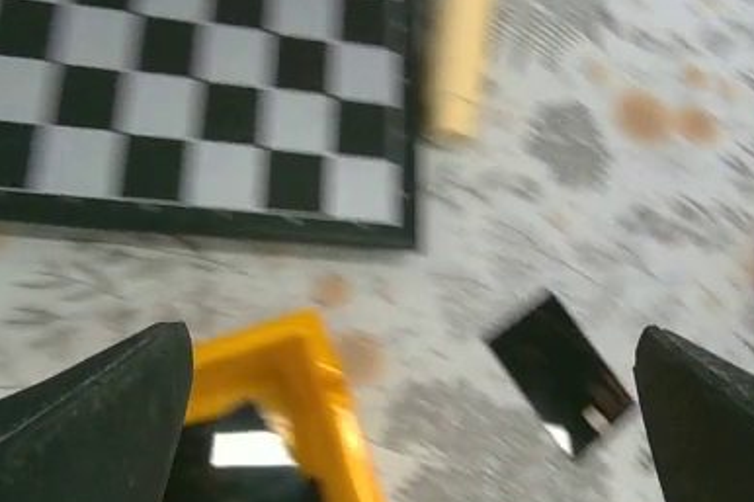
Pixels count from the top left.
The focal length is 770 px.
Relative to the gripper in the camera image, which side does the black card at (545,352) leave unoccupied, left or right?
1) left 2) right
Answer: 1
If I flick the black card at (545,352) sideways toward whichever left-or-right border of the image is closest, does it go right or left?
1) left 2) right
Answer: 2
